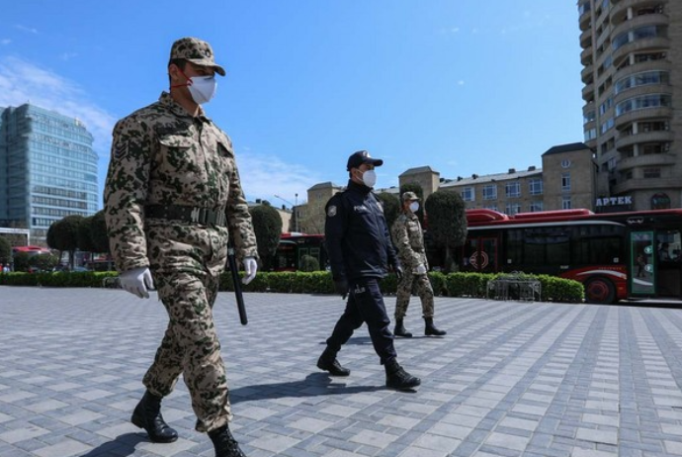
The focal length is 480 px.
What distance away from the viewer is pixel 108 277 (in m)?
25.3

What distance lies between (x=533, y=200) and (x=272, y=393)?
212 ft

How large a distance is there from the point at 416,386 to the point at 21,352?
532cm

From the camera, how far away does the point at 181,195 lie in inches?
105

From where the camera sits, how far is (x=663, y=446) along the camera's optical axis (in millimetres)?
2961

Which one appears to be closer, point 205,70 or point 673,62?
point 205,70

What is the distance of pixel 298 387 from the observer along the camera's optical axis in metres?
4.41

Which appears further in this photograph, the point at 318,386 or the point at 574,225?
the point at 574,225

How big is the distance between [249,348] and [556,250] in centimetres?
1354

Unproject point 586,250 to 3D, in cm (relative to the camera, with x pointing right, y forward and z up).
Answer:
(822, 1608, -74)

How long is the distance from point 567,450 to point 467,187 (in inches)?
2774

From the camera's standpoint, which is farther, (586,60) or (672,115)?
(586,60)

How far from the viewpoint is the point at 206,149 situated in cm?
280

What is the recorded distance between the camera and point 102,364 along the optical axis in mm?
5480

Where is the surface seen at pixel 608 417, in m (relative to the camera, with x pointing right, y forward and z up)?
(1.96, 3.52, -1.39)

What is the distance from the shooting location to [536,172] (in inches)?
2549

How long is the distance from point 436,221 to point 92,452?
16.0 m

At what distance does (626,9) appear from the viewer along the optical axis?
169 ft

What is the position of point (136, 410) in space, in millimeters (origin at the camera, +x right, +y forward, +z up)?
(-1281, 3014, -1138)

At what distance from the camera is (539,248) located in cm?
1712

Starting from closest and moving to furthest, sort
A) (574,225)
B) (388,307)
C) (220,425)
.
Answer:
(220,425) → (388,307) → (574,225)

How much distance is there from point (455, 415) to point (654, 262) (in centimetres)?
1436

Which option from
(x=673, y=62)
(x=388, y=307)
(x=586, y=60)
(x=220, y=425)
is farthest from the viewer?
(x=586, y=60)
